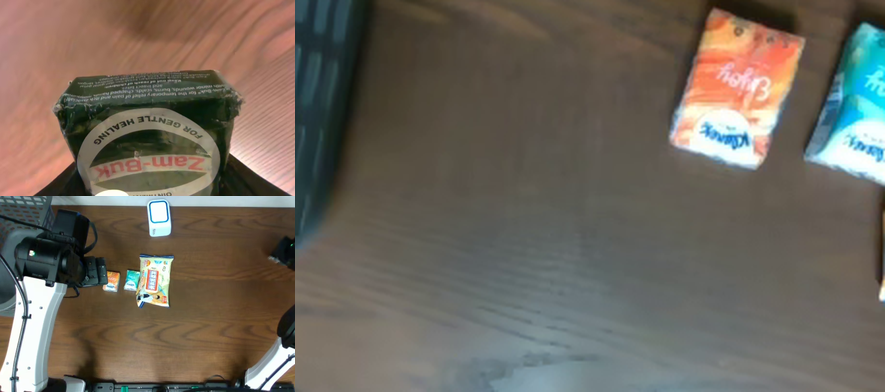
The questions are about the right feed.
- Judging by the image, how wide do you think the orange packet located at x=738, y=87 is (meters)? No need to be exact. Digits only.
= 0.05
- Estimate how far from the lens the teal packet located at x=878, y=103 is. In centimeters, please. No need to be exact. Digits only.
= 33
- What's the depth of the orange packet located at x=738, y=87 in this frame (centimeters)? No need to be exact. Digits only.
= 33
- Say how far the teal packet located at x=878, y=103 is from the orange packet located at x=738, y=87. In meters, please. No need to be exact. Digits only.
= 0.07
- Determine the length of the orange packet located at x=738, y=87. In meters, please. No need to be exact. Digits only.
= 0.07
